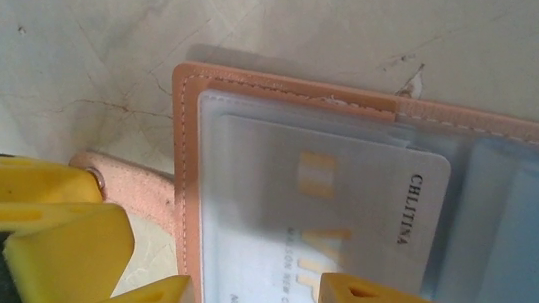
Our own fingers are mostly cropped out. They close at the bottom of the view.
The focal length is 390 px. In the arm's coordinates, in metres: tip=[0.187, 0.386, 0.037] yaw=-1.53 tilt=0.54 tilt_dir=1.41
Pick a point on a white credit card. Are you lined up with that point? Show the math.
White credit card: pixel (301, 204)
Where the gripper would land: (288, 256)
Offset right in the picture ~ 0.003 m
Offset up in the picture ~ 0.017 m
Picture right, in the arm's axes = (cos(yaw), sin(yaw)) = (cos(-1.53), sin(-1.53)) = (0.041, -0.999)
Picture up, in the arm's axes = (-sin(yaw), cos(yaw)) = (0.999, 0.041)
Move = offset right * picture right + offset up * picture up = 0.003 * (0.041, -0.999) + 0.017 * (0.999, 0.041) = (0.017, -0.002) m
New position = tip + move = (0.187, 0.386) + (0.017, -0.002) = (0.204, 0.384) m
Length of the move = sqrt(0.017**2 + (-0.002)**2) = 0.017 m
Lined up (within 0.02 m)? 0.017 < 0.02, so yes
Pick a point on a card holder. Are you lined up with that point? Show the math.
Card holder: pixel (281, 156)
Where the gripper would land: (288, 256)
Offset right in the picture ~ -0.003 m
Offset up in the picture ~ 0.028 m
Picture right, in the arm's axes = (cos(yaw), sin(yaw)) = (cos(-1.53), sin(-1.53)) = (0.041, -0.999)
Picture up, in the arm's axes = (-sin(yaw), cos(yaw)) = (0.999, 0.041)
Move = offset right * picture right + offset up * picture up = -0.003 * (0.041, -0.999) + 0.028 * (0.999, 0.041) = (0.028, 0.004) m
New position = tip + move = (0.187, 0.386) + (0.028, 0.004) = (0.215, 0.390) m
Length of the move = sqrt(0.028**2 + 0.004**2) = 0.028 m
Lined up (within 0.02 m)? 0.028 >= 0.02, so no
